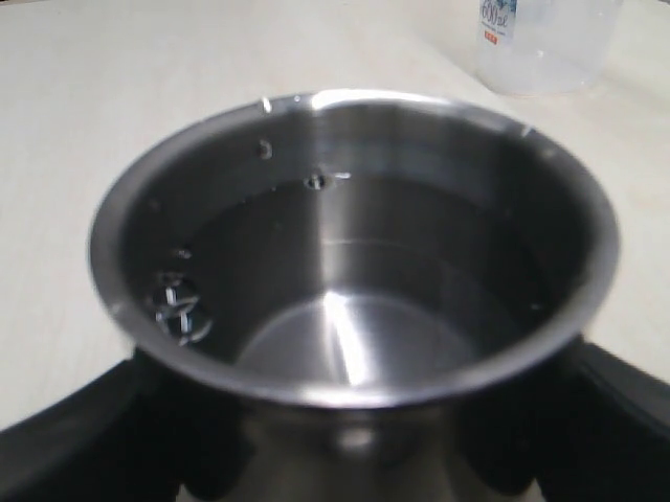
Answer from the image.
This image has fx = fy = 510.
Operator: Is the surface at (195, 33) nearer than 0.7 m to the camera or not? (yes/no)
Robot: yes
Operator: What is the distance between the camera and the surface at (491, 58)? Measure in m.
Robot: 0.304
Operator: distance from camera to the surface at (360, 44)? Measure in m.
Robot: 0.379
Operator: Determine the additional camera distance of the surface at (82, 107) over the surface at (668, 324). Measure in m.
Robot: 0.140
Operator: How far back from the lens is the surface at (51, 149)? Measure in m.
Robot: 0.269
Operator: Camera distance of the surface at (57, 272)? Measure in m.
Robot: 0.195
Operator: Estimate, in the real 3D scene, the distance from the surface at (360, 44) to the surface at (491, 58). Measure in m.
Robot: 0.110
